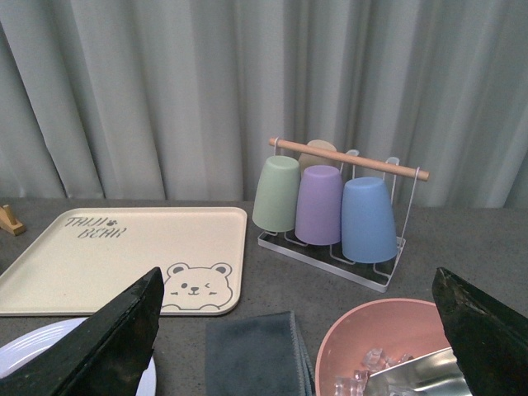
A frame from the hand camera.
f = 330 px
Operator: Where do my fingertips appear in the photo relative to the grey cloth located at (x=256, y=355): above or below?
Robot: Above
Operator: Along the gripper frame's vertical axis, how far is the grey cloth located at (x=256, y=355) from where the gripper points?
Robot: Down 28.6 cm
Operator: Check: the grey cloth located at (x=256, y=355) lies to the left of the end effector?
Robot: Yes
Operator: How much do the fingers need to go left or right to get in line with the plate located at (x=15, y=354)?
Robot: Left 29.8 cm
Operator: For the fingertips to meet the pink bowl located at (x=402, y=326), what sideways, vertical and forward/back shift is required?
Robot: Right 14.2 cm / down 22.7 cm / forward 16.7 cm
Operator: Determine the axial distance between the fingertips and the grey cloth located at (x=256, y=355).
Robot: 17.2 cm
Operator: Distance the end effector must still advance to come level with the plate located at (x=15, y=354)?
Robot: 16.2 cm
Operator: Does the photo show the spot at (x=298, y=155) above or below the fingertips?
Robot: Above
